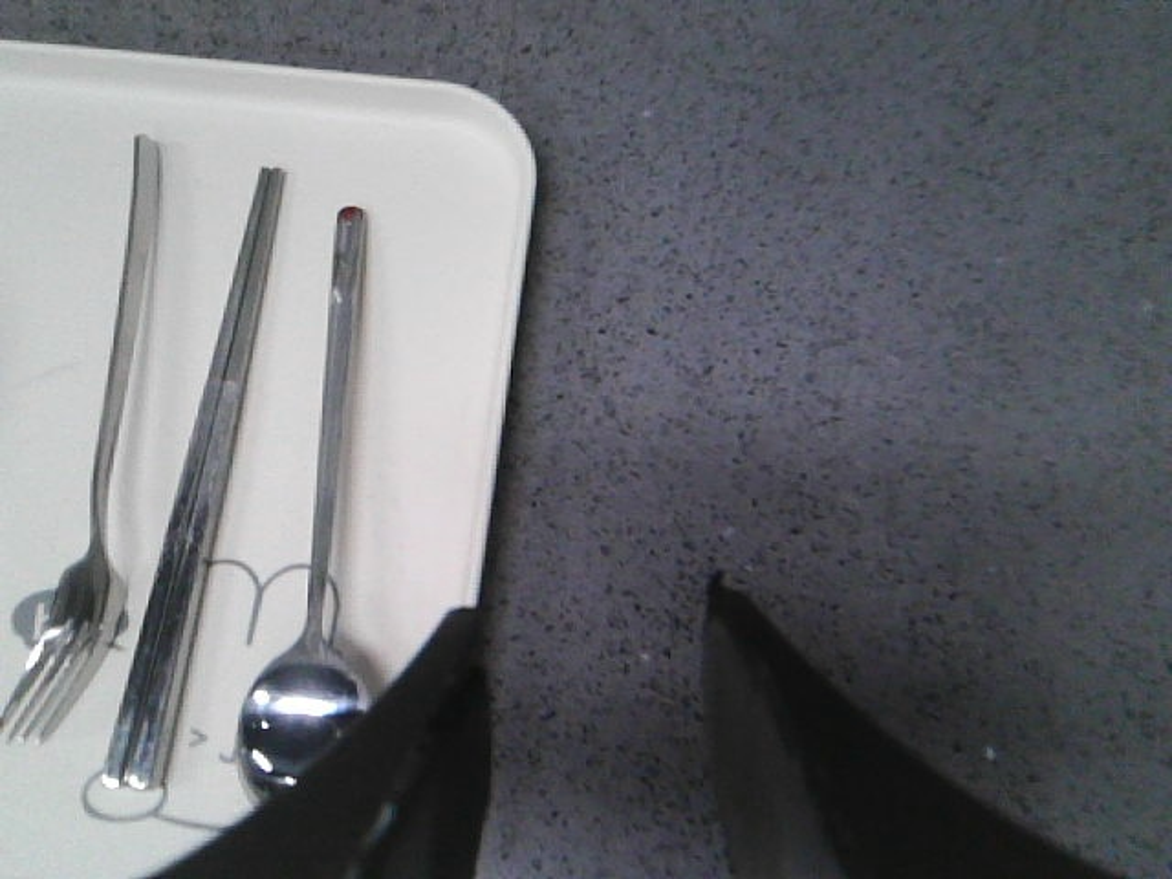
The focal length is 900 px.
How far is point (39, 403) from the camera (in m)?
0.272
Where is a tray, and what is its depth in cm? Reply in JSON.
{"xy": [436, 163], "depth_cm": 29.9}
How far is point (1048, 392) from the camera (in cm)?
28.3
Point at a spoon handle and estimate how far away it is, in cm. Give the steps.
Position in the image: (352, 220)
Edge pixels: (317, 640), (353, 208)
Apparent size = √((353 − 317)² + (640 − 208)²) = 433 px
Real size ≈ 13.5 cm
Distance from the camera = focal length × real size ÷ apparent size = 900 × 13.5 ÷ 433 = 28.1 cm
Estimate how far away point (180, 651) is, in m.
0.249
